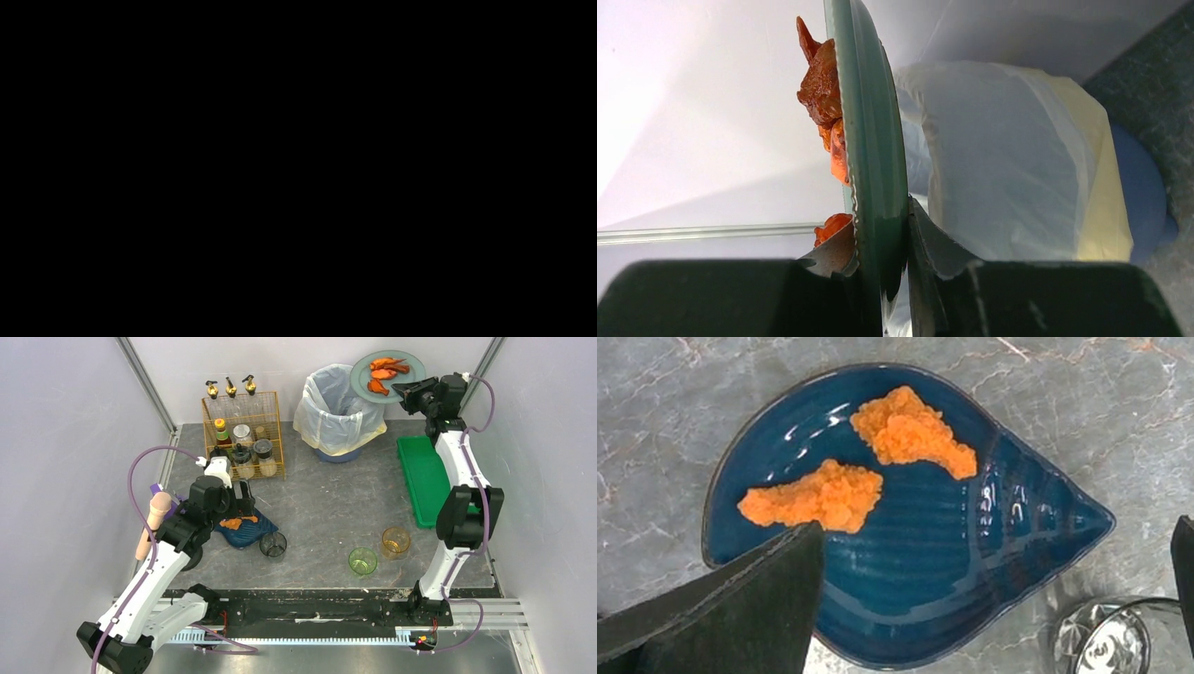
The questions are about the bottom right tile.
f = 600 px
Input: dist the blue shell-shaped dish at (937, 571) to the surface at (711, 558)?
A. 11.7 centimeters
B. 5.7 centimeters
Output: A.
Input: i need the depth for the blue shell-shaped dish at (937, 571)
A. 16.3 centimeters
B. 7.8 centimeters
C. 34.0 centimeters
Output: C.
Input: Give me the depth of the surface at (985, 519).
A. 16.2 centimeters
B. 33.7 centimeters
Output: B.
